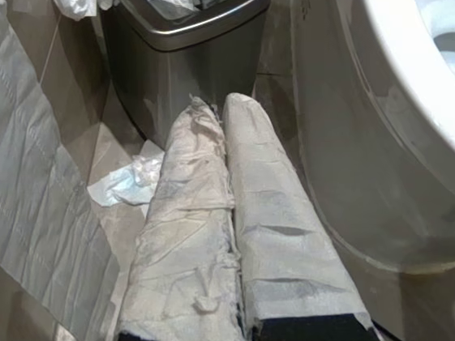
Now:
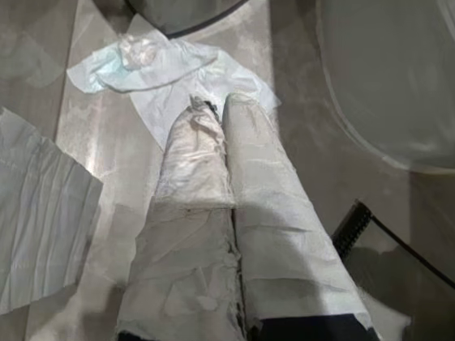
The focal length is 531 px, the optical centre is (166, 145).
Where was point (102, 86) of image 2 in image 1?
[117, 200]
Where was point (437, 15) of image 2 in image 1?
[371, 108]
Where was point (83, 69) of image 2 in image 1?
[101, 186]
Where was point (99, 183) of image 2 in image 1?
[115, 263]
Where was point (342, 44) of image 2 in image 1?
[321, 161]
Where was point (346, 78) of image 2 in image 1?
[327, 190]
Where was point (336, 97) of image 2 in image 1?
[320, 208]
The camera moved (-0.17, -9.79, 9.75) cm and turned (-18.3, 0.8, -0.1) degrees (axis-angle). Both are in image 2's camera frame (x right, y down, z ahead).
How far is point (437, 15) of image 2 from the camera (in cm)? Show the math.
Same point in image 1: (371, 108)
Lens distortion: small
With the camera's turn undone = (371, 108) rotated by (18.3, -0.8, 0.1) degrees = (378, -71)
Parallax in y = -71 − 15 = -86 px
Pixels from centre = -71 − 145 = -216 px
Depth = (focal length × move down − pixels from centre × move ahead) ÷ parallax = (531 × (-9.79) − (-216) × 9.75) ÷ (-86) = (-5198.49 − (-2106)) ÷ (-86) = -3092.49 ÷ (-86) = 36.0 cm
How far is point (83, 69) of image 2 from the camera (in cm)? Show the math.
Same point in image 1: (101, 186)
Lens distortion: small
With the camera's turn undone = (101, 186) rotated by (18.3, -0.8, 0.1) degrees = (92, 14)
Parallax in y = 14 − 69 = -55 px
Pixels from centre = 14 − 145 = -131 px
Depth = (focal length × move down − pixels from centre × move ahead) ÷ parallax = (531 × (-9.79) − (-131) × 9.75) ÷ (-55) = (-5198.49 − (-1277.25)) ÷ (-55) = -3921.24 ÷ (-55) = 71.3 cm
